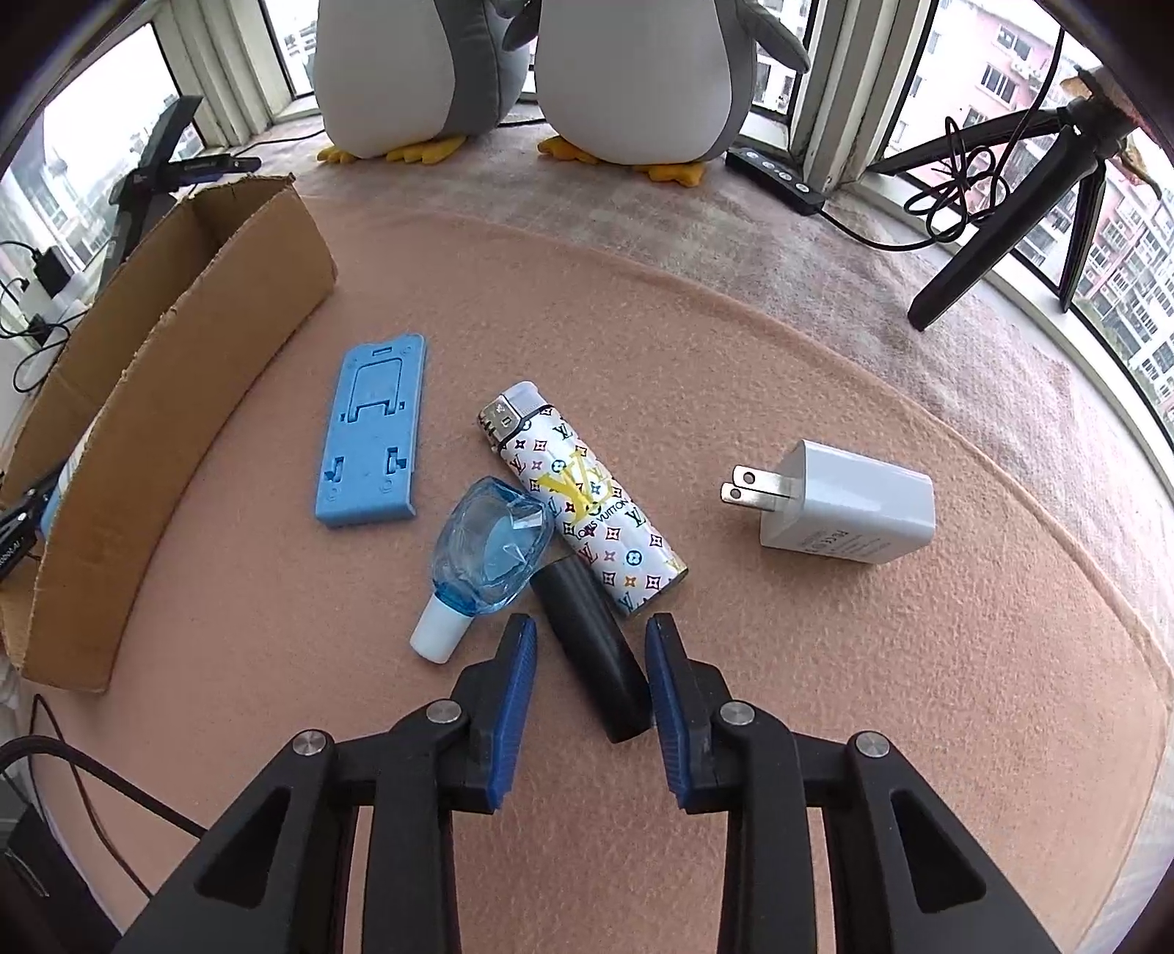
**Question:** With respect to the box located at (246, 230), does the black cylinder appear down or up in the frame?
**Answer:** Down

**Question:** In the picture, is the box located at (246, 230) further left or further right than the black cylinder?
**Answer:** Left

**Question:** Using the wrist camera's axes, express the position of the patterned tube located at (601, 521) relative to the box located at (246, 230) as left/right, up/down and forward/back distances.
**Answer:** 136 mm to the right, then 111 mm down, then 16 mm forward

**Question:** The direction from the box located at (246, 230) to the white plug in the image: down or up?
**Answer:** Down

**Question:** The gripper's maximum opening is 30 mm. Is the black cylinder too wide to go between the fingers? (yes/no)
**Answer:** No

